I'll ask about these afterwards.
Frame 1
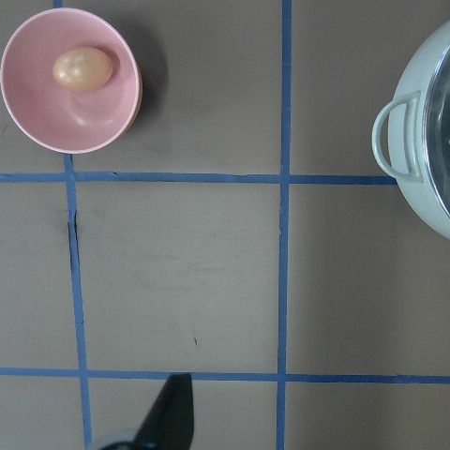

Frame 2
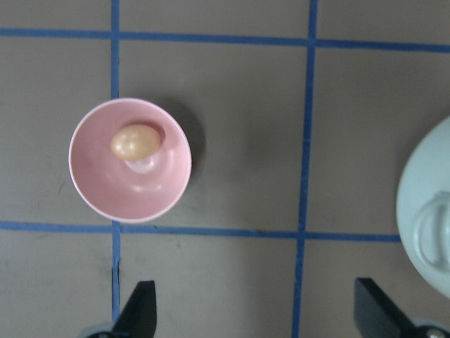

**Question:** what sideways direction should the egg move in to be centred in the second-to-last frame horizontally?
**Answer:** right

